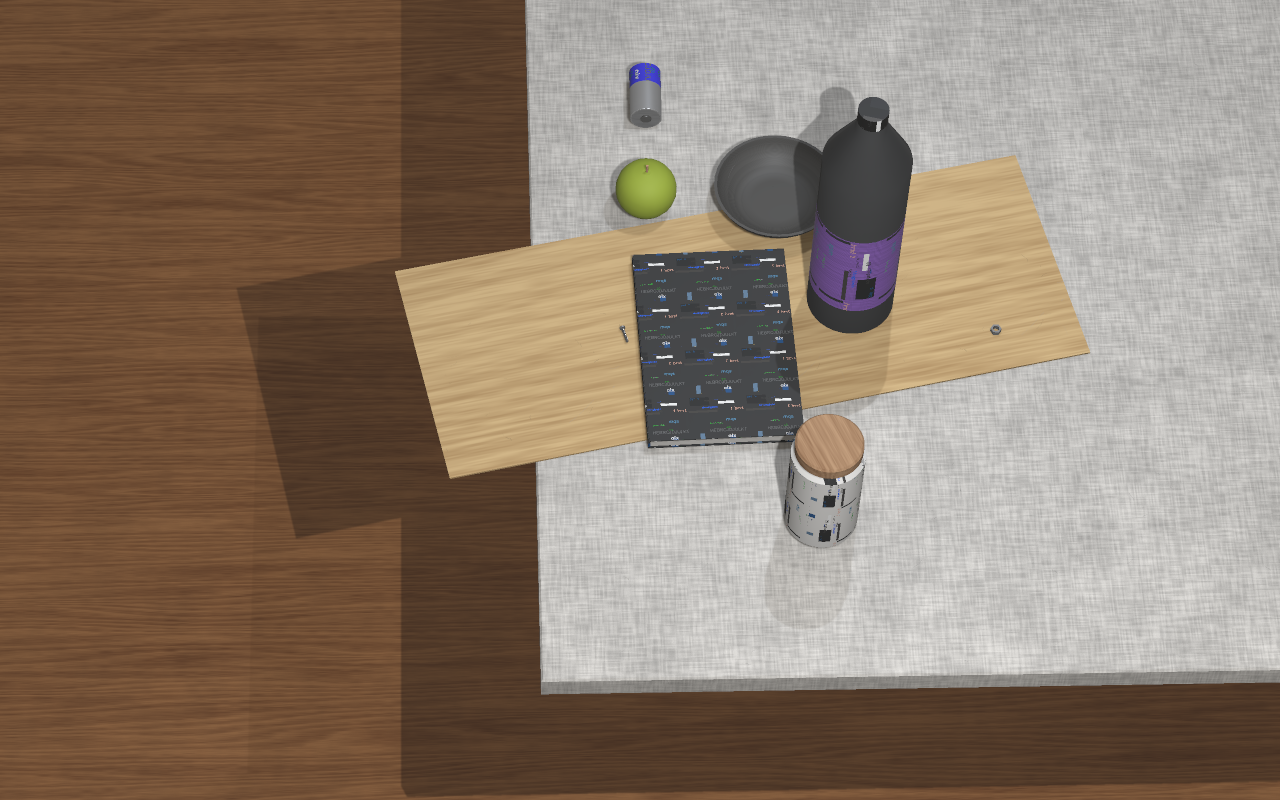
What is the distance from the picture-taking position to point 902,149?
372.1 centimetres

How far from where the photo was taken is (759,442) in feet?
12.578

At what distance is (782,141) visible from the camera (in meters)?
4.010

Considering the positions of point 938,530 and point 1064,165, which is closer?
point 938,530

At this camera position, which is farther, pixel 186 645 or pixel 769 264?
pixel 186 645

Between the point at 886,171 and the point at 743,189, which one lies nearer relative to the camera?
the point at 886,171

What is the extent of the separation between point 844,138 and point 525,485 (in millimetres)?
1159

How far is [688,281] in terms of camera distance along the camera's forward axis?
3.925 m

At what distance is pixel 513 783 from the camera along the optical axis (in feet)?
14.869

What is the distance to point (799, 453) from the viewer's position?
3667 millimetres

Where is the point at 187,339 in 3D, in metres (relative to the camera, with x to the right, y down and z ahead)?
(-0.567, -0.076, 4.866)

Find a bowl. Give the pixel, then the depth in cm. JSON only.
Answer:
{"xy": [770, 185], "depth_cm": 400.6}

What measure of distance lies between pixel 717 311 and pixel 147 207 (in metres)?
1.295

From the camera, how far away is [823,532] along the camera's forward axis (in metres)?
3.742

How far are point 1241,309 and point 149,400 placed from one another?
4.926 feet

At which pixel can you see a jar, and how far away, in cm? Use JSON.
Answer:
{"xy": [825, 480], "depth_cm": 367.0}

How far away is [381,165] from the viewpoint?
5025 millimetres

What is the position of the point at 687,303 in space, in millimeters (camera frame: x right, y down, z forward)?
(48, -97, 3910)

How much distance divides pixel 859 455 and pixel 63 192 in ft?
5.433
